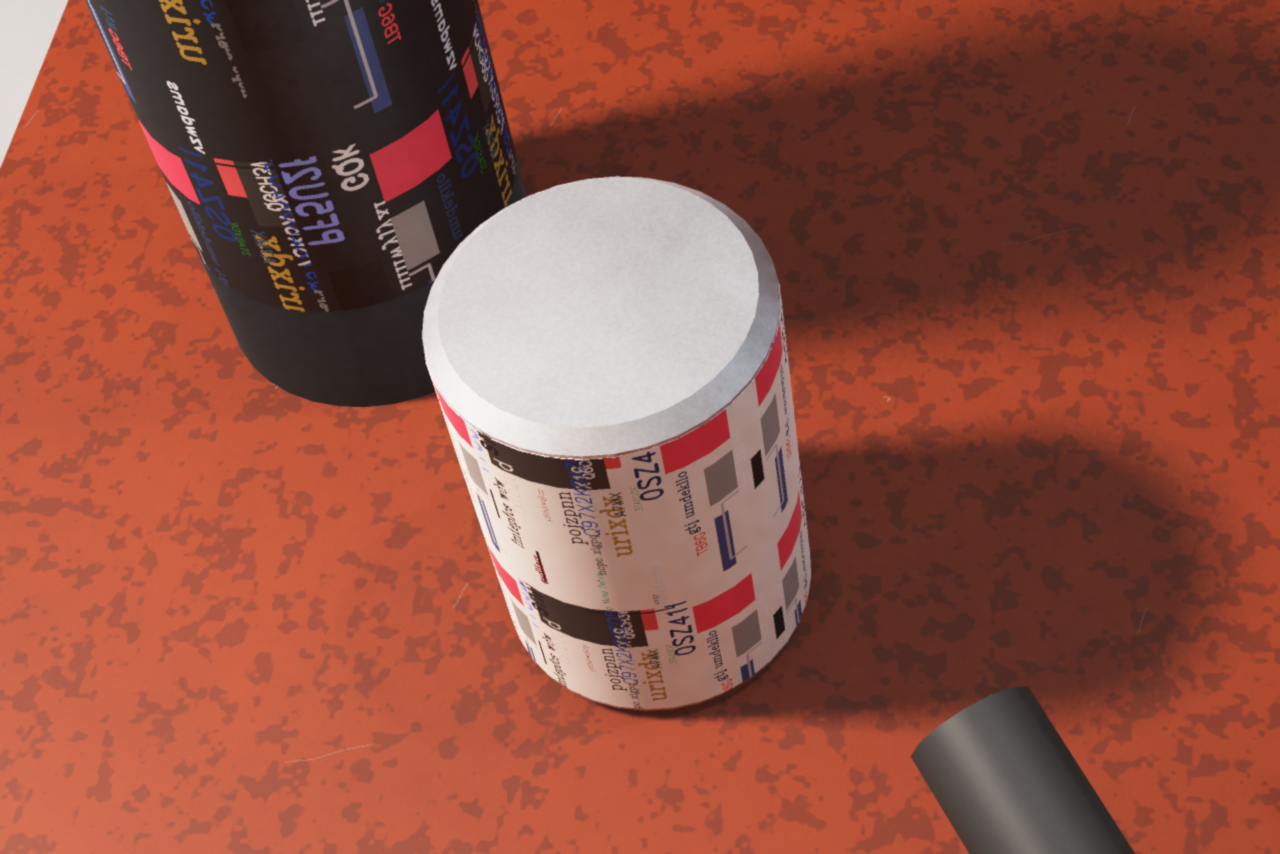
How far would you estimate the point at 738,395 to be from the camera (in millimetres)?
414

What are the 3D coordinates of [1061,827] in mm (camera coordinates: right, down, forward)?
(63, 60, 312)

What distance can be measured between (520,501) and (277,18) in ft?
0.39

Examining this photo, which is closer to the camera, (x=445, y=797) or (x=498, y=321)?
(x=498, y=321)

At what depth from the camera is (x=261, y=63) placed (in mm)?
460

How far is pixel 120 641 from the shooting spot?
525 millimetres

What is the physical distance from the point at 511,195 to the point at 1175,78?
195 mm

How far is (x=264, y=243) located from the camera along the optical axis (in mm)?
510

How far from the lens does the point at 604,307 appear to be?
16.74 inches

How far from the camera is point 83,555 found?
1.779 ft

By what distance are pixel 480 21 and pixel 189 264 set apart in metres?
0.14

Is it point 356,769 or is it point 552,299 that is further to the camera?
point 356,769

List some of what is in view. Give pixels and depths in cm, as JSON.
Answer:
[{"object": "can", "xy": [627, 436], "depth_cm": 40.8}]

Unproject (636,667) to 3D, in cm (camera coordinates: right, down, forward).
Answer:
(-0.1, 5.4, 47.4)

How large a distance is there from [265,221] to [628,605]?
5.25 inches

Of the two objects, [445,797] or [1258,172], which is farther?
[1258,172]

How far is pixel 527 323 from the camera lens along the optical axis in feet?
1.40

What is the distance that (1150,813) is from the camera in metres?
0.46
